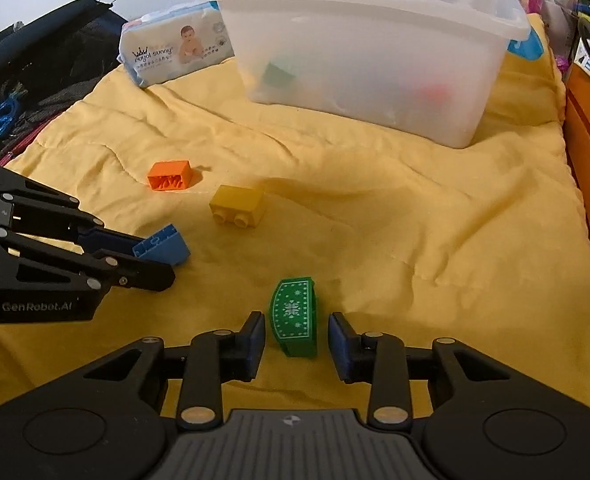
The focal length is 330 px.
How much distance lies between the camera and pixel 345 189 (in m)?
0.228

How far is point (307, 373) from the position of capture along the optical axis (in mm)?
154

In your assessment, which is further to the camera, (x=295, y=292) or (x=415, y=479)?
(x=295, y=292)

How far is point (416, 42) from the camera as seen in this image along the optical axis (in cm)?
19.5

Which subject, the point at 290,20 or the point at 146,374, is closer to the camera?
the point at 146,374

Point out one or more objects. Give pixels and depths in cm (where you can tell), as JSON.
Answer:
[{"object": "dark bag", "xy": [37, 70]}, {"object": "bin", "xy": [371, 48], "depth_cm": 21.8}]

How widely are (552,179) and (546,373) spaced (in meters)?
0.174

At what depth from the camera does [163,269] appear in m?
0.182

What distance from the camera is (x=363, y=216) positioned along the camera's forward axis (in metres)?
0.210

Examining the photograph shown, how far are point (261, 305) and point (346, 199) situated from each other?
94mm

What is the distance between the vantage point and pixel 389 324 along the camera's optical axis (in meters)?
0.165

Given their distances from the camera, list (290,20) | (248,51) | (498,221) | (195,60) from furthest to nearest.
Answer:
(195,60), (248,51), (290,20), (498,221)

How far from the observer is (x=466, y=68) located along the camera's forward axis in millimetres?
195

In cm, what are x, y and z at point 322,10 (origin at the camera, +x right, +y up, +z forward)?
(2.0, 17.1, 20.2)

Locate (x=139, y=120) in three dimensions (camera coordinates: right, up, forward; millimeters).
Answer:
(-167, 128, 308)

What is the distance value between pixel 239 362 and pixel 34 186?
0.180m

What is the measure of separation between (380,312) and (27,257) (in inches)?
7.08

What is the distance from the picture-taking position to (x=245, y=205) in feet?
0.678
